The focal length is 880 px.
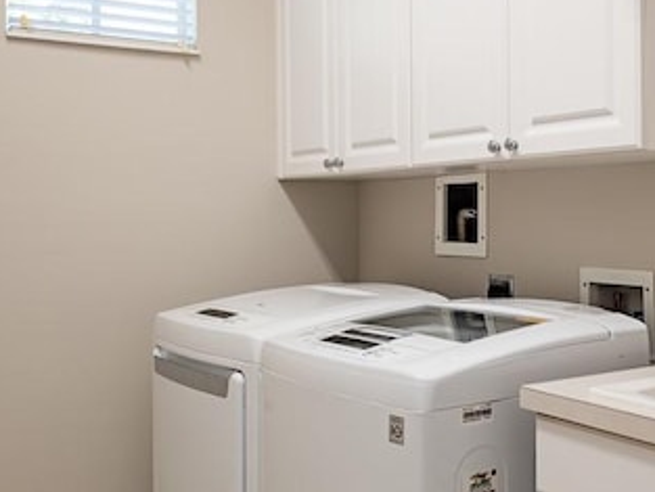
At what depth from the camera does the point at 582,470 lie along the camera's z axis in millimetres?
1447

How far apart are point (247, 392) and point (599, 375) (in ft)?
2.83

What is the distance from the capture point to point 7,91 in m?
2.75

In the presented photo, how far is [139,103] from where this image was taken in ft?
9.59

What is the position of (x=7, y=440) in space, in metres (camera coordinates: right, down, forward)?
(-0.94, 0.58, 2.80)

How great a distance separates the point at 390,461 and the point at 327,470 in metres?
0.23

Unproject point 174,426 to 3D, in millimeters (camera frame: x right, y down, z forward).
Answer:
(-407, 487, 2486)

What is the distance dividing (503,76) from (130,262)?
1.45 m

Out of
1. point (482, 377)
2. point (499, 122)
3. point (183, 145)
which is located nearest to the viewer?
point (482, 377)

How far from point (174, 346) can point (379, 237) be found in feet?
3.17

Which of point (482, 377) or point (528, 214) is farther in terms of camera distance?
point (528, 214)

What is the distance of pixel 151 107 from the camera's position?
9.64ft

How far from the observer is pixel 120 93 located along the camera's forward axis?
2.90m

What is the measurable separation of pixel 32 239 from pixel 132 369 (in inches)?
20.3

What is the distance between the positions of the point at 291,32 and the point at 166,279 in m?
0.92

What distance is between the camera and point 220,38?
302 centimetres

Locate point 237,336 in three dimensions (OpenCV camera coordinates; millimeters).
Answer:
(-211, 215, 2177)

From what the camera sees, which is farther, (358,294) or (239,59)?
(239,59)

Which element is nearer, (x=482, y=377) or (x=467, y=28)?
(x=482, y=377)

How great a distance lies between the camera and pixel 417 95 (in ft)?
7.66

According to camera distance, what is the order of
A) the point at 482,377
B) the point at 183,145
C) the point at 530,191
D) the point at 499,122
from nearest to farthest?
the point at 482,377 → the point at 499,122 → the point at 530,191 → the point at 183,145

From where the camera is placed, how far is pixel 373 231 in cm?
322

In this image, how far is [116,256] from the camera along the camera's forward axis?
2902 mm
